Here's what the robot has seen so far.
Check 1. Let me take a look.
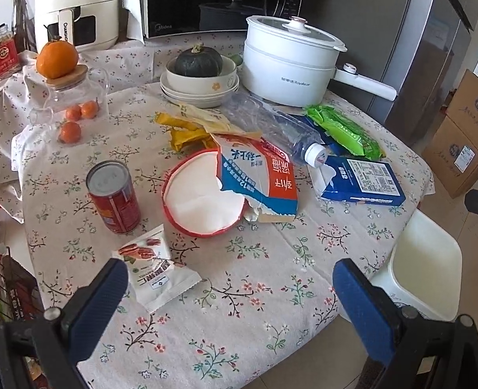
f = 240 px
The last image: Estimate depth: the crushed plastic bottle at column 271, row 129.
Approximately 44.2 cm.
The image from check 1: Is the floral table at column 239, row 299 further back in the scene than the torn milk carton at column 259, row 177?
Nope.
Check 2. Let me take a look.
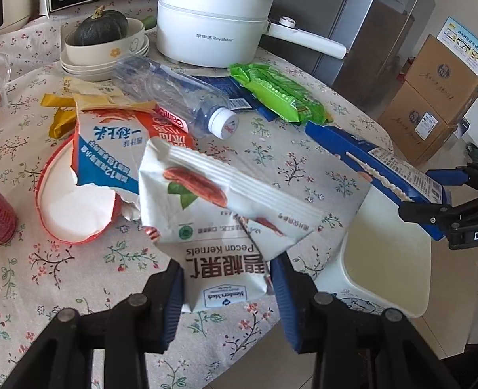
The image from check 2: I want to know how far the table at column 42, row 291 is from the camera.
Approximately 16.0 cm.
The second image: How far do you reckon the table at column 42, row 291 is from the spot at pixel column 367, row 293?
Approximately 39.6 cm.
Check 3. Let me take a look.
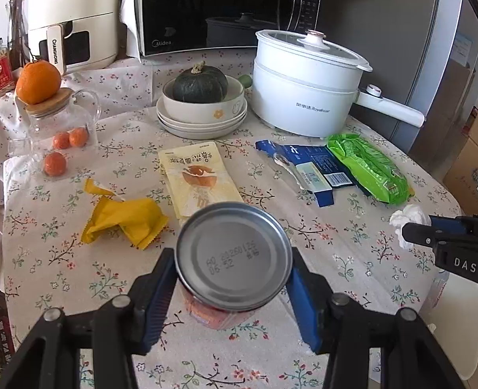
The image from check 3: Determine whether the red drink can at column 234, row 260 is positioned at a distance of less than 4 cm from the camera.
Nope.
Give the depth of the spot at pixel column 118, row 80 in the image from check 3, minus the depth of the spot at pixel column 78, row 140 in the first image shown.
6.8 cm.
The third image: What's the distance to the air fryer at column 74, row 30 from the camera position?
Approximately 34.1 cm.
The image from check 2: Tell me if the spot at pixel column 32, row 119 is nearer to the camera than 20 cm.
Nope.
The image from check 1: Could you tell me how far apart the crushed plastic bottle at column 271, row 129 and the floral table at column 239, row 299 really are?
Approximately 30.9 cm.
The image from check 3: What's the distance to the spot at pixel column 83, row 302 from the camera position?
Approximately 20.9 cm.
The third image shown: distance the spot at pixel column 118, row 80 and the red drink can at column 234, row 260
Approximately 51.6 cm.
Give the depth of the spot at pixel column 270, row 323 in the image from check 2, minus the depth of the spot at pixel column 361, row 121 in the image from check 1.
-34.9 cm.
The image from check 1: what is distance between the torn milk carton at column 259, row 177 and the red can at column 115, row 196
Approximately 17.3 cm.
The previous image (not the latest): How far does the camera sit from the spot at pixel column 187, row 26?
Approximately 34.1 cm.
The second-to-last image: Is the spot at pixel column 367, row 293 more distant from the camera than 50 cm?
Nope.
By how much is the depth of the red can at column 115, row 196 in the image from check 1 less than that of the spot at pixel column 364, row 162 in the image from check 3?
12.6 cm.
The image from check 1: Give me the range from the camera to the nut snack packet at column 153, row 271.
Approximately 24.6 cm.
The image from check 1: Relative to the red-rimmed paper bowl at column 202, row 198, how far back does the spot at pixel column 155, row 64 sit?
Approximately 22.1 cm.
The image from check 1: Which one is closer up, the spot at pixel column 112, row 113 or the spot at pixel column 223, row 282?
The spot at pixel column 223, row 282.
